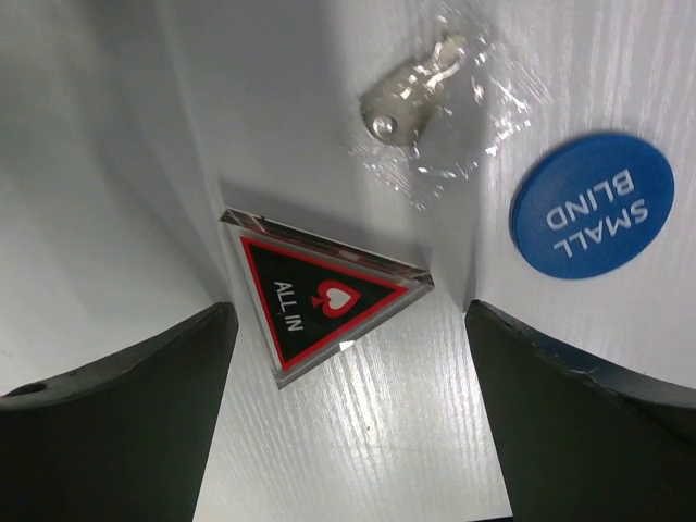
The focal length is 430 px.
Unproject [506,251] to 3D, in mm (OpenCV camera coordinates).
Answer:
(51, -4, 141)

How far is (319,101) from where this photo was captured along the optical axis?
0.380 ft

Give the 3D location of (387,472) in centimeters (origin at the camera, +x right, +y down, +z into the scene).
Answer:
(1.6, 9.8, 19.8)

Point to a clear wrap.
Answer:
[419, 98]

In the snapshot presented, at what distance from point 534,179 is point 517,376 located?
0.193 ft

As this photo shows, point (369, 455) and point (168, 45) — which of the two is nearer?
point (168, 45)

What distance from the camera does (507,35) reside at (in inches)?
4.29

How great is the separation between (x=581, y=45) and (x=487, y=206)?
0.049 metres

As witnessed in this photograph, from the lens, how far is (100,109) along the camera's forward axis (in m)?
0.115

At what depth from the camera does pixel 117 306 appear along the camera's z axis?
14.8cm

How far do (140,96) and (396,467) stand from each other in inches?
7.09

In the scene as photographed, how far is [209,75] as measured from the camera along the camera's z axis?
11.2cm

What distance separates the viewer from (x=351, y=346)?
6.27 inches

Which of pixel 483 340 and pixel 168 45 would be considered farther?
pixel 483 340

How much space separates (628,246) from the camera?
137 millimetres

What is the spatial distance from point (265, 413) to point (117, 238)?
9.1 cm

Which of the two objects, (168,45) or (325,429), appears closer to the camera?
(168,45)

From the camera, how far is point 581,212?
131mm
